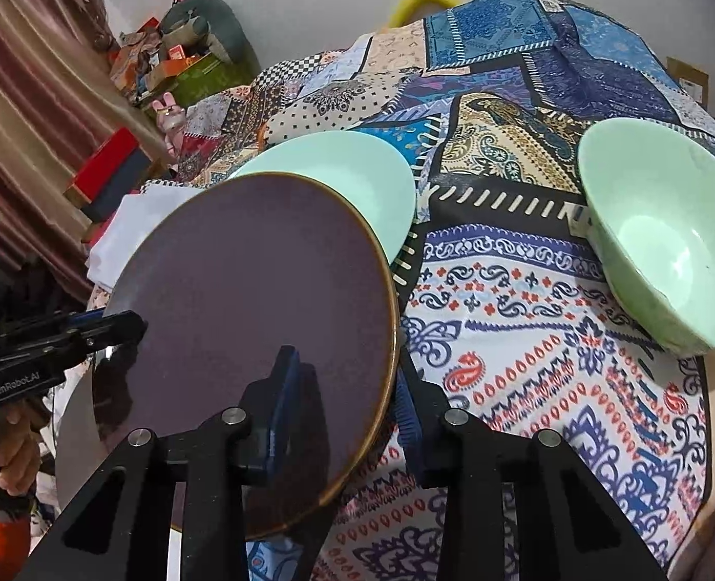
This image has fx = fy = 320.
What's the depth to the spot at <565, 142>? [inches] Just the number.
6.1
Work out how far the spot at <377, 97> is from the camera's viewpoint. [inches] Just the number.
15.8
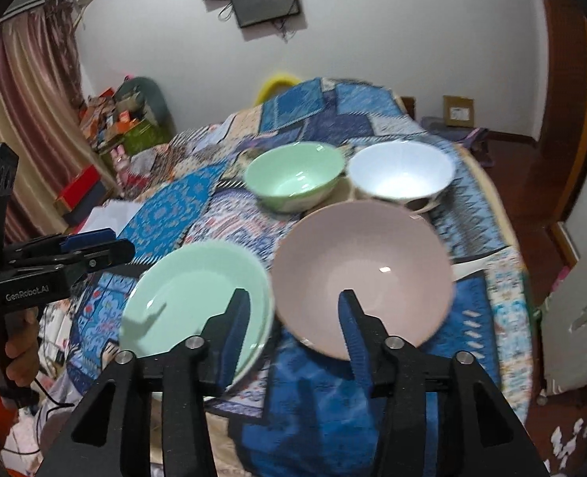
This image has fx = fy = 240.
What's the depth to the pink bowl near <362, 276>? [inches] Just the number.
9.6
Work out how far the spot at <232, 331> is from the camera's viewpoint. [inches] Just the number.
3.4
